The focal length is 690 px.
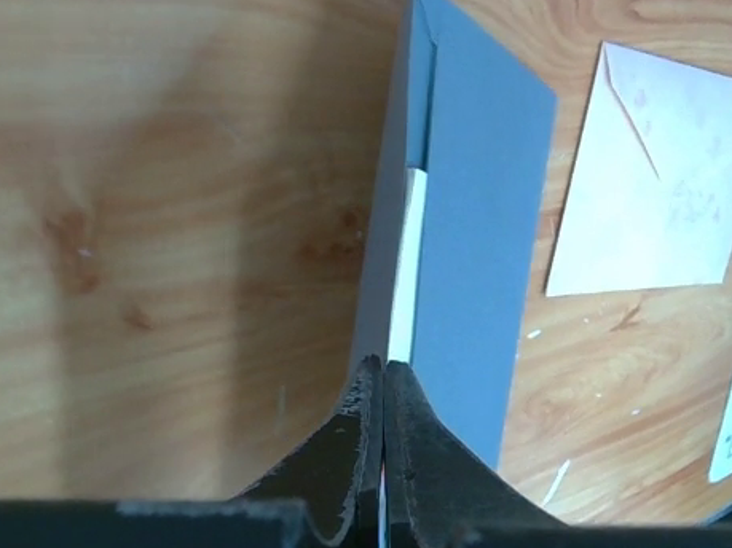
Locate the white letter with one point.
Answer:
(405,265)

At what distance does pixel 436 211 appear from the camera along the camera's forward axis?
214 millimetres

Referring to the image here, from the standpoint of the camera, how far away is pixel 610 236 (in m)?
0.329

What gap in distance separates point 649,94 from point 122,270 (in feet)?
0.783

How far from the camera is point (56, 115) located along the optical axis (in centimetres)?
18.1

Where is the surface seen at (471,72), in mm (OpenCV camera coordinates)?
(34, -64, 221)

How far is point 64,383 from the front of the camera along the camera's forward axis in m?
0.204

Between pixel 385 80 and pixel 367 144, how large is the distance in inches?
0.86

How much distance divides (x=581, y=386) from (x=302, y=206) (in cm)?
20.3

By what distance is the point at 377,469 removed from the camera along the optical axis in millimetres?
90

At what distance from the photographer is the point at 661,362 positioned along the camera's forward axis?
401 millimetres

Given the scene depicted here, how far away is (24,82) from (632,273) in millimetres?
286

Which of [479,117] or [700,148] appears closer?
[479,117]

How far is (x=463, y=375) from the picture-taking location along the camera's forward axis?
0.252 metres

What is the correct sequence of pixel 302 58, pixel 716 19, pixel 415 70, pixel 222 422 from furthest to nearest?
pixel 716 19, pixel 222 422, pixel 302 58, pixel 415 70

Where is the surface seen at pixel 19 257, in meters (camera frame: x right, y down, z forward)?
(-0.092, -0.004, 0.187)

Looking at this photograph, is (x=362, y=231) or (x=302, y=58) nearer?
(x=302, y=58)

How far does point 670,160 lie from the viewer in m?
0.333
